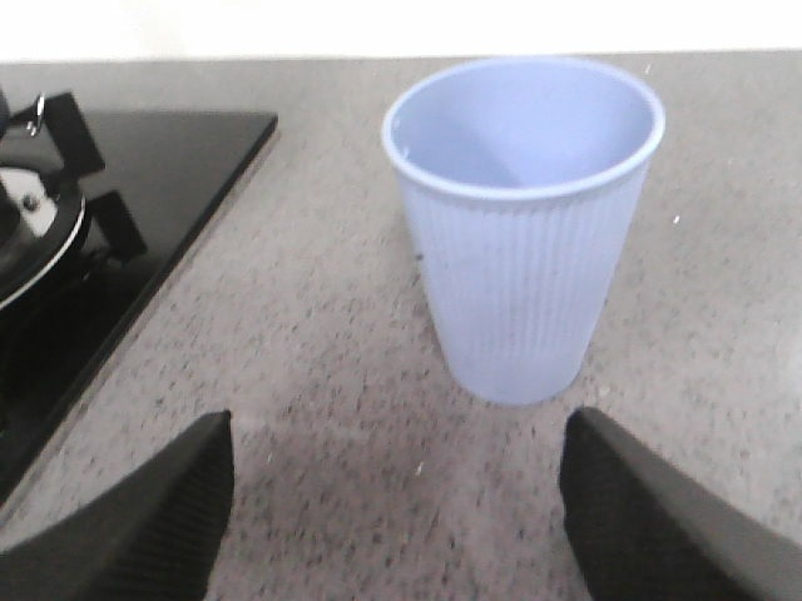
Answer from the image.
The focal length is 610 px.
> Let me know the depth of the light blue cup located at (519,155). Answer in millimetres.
226 mm
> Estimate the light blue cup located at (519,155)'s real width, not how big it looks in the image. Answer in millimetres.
71 mm
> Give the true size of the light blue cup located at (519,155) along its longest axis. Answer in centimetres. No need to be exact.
11 cm
